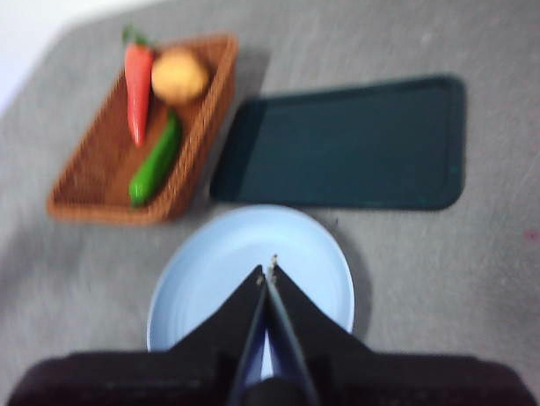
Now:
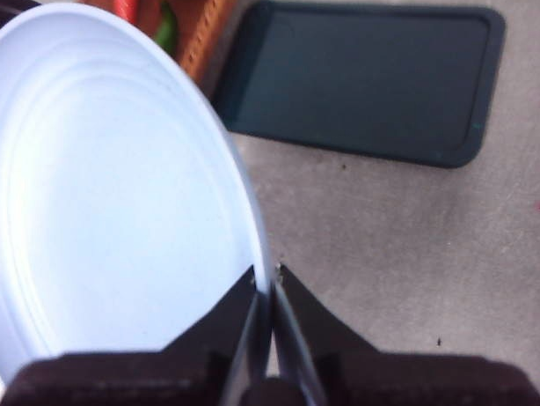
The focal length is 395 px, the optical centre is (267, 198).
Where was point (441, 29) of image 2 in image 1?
[409, 96]
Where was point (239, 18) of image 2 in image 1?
[236, 112]
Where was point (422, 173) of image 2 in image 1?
[411, 219]
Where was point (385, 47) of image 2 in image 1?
[362, 117]
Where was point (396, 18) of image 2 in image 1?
[368, 93]
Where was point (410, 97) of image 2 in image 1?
[389, 154]
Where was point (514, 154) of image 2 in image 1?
[495, 191]
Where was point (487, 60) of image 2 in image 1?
[454, 114]
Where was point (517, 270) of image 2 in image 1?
[520, 300]
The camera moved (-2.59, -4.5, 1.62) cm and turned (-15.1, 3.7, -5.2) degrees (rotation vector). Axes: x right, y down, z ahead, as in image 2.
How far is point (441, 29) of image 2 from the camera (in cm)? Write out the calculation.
In image 1: (409, 96)
Lens distortion: small
Without the rotation = (409, 96) rotated by (15.1, -3.7, 5.2) degrees = (408, -8)
Parallax in y = -8 - 29 = -37 px
Pixels from centre = -8 - 198 = -206 px
Depth = (focal length * move down - pixels from centre * move ahead) / parallax = (395 * (-4.5) - (-206) * 1.62) / (-37) = (-1777.5 - (-333.72)) / (-37) = -1443.78 / (-37) = 39.0 cm
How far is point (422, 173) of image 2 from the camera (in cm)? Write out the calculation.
In image 1: (411, 219)
Lens distortion: small
Without the rotation = (411, 219) rotated by (15.1, -3.7, 5.2) degrees = (387, 126)
Parallax in y = 126 - 173 = -47 px
Pixels from centre = 126 - 198 = -72 px
Depth = (focal length * move down - pixels from centre * move ahead) / parallax = (395 * (-4.5) - (-72) * 1.62) / (-47) = (-1777.5 - (-116.64)) / (-47) = -1660.86 / (-47) = 35.3 cm
